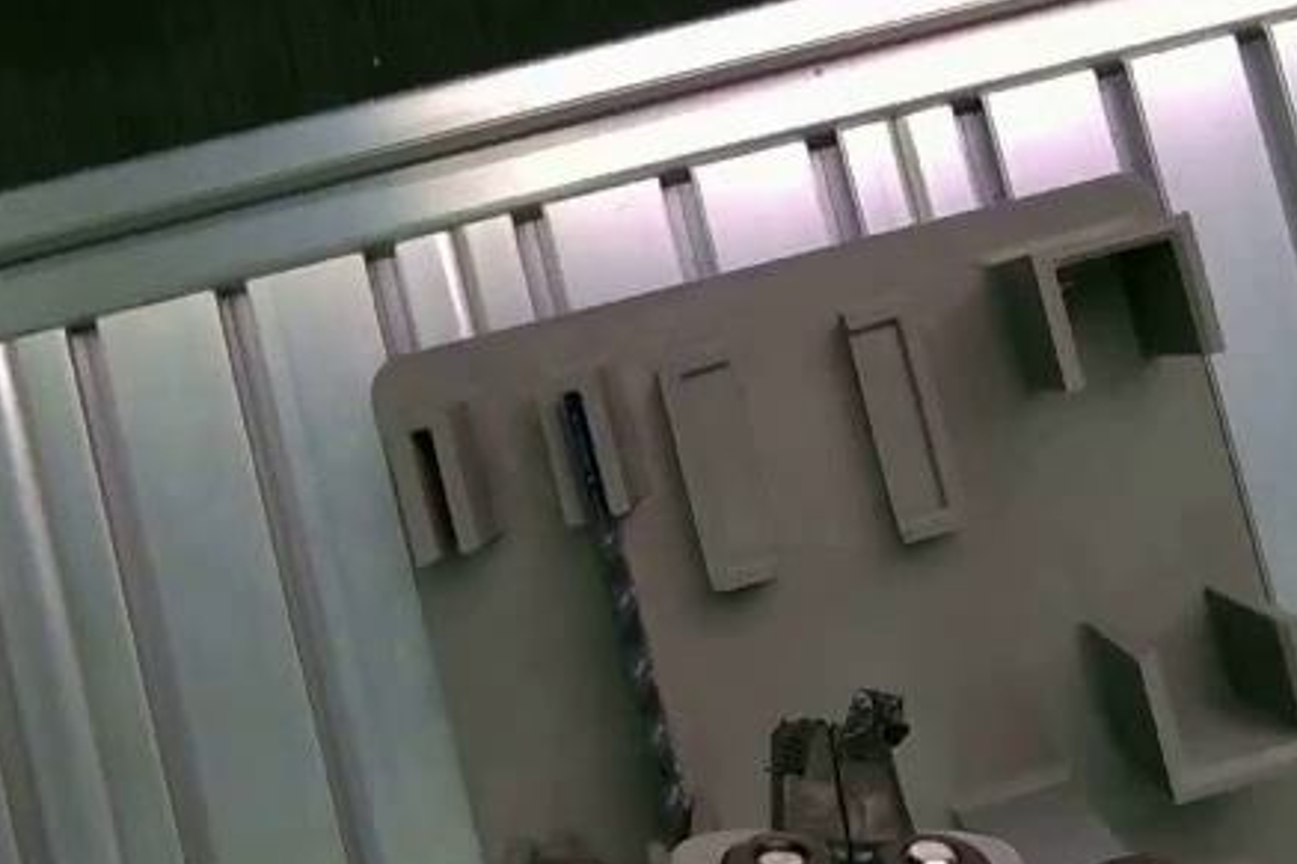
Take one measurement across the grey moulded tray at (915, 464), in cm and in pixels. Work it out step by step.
Actual span ~ 20.6 cm
Opposite edges: (458, 742), (1250, 542)
Span in pixels = sqrt((1250 - 458)**2 + (742 - 542)**2) = 817 px
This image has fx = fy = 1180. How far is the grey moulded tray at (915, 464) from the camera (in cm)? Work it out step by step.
Distance from the camera = focal length * actual span / span in pixels = 1180 * 20.6 / 817 = 29.8 cm
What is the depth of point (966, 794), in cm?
29.3
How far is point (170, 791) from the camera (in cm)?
29.7
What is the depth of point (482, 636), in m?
0.293
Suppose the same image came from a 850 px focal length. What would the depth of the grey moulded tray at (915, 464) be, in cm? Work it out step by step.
Distance from the camera = focal length * actual span / span in pixels = 850 * 20.6 / 817 = 21.4 cm
